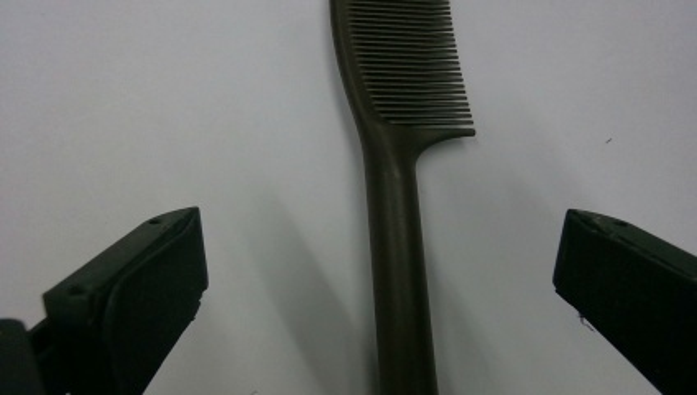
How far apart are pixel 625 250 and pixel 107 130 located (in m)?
0.167

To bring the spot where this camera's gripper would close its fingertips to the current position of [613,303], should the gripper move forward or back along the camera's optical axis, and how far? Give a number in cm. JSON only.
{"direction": "back", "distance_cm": 3.8}

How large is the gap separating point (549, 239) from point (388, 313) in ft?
0.238

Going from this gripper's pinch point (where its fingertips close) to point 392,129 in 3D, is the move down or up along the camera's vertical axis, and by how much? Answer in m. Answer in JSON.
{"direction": "up", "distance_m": 0.031}

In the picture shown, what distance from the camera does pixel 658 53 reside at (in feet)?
0.513

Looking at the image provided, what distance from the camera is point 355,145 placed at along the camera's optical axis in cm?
14.2

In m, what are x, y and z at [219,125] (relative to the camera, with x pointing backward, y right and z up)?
(-0.140, -0.050, 0.028)

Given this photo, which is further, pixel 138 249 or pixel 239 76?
pixel 239 76

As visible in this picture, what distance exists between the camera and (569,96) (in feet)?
0.494

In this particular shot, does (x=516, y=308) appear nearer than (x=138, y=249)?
No

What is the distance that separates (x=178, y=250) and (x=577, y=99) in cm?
16.2

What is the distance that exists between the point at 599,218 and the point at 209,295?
122 mm

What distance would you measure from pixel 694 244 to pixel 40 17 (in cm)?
27.9

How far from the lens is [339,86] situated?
14.6 cm

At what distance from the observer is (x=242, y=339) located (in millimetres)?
127

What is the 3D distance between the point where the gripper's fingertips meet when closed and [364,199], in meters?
0.027

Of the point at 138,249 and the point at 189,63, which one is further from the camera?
the point at 189,63

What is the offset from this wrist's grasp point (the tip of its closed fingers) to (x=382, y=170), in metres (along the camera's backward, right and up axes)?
(-0.013, 0.003, 0.016)

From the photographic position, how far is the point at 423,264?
0.408 ft

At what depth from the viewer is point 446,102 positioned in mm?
141

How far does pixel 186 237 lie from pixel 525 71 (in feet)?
0.482

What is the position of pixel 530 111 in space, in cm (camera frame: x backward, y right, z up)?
(-14.8, 7.6, 3.6)

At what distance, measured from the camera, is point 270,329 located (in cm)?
12.8

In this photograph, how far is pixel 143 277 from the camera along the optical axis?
2.47 inches

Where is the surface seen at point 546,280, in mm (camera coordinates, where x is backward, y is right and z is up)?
(-137, 77, -32)
